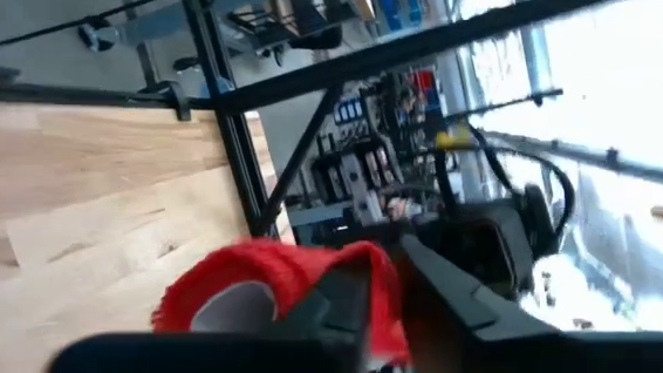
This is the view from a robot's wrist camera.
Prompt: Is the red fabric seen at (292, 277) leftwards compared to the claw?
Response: Yes.

